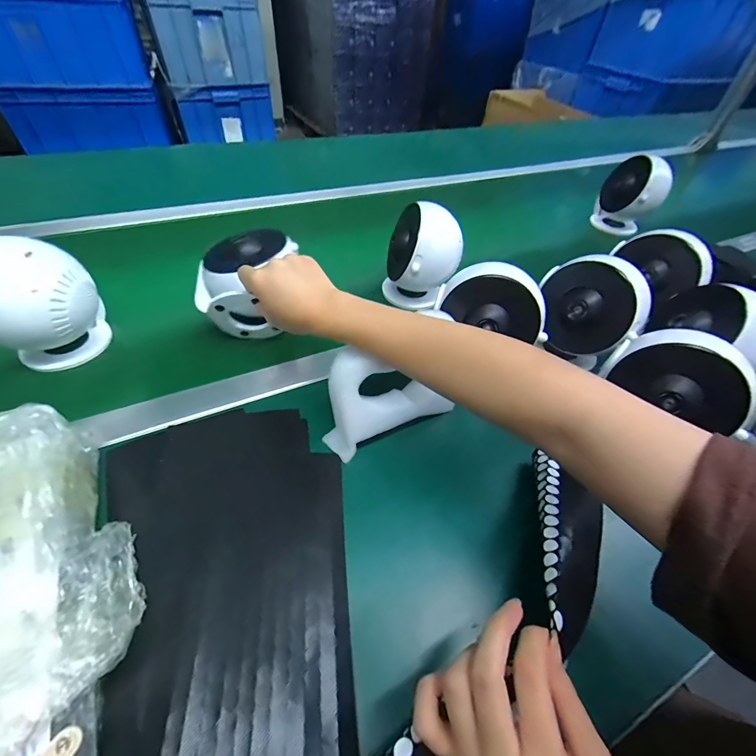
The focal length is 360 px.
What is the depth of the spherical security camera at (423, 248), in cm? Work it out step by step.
Edge pixels: (419, 200), (419, 310)
Physical size: about 14.2 cm
Size in the image = 310 - 200 = 110 px
Depth = focal length * physical size / size in the image = 360 * 14.2 / 110 = 46.5 cm
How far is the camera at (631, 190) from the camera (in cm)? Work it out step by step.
Edge pixels: (663, 158), (598, 230)
Physical size: about 18.1 cm
Size in the image = sqrt((663 - 598)^2 + (230 - 158)^2) = 97 px
Depth = focal length * physical size / size in the image = 360 * 18.1 / 97 = 67.2 cm
